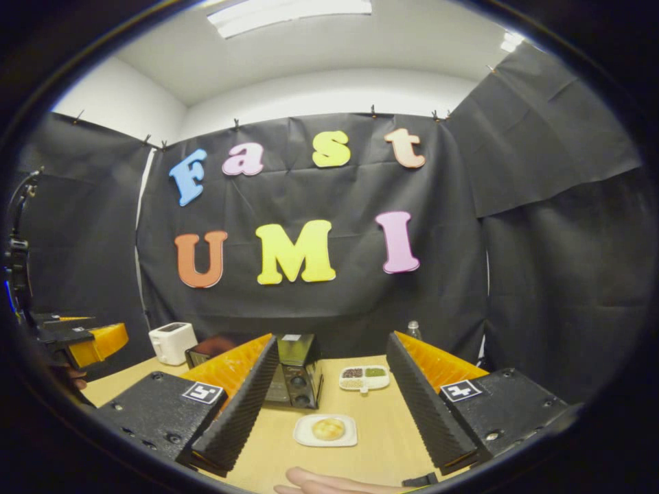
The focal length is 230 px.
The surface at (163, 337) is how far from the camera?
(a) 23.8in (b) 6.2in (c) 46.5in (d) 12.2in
a
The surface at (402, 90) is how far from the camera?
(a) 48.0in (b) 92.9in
a
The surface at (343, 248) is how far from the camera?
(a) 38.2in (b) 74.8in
a
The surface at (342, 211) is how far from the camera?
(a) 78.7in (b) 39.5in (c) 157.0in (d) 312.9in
b
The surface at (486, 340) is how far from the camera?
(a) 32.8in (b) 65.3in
a
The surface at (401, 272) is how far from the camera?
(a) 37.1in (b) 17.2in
a
